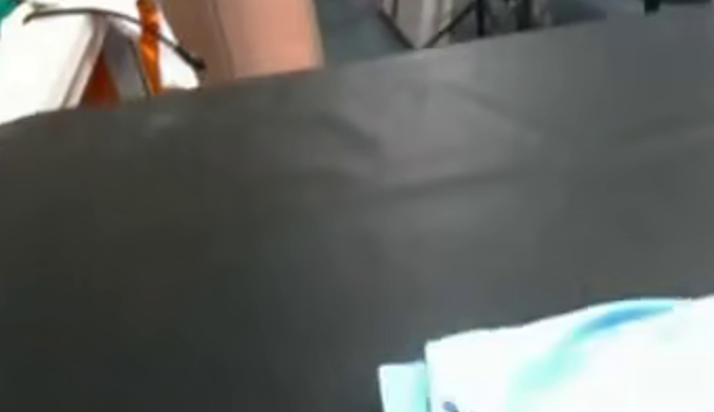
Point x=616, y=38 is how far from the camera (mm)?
516 millimetres.
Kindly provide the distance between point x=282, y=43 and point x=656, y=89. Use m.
1.202 metres.
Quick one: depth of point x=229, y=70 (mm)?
1917 millimetres.
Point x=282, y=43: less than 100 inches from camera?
Yes.
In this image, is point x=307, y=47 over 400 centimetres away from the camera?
No.
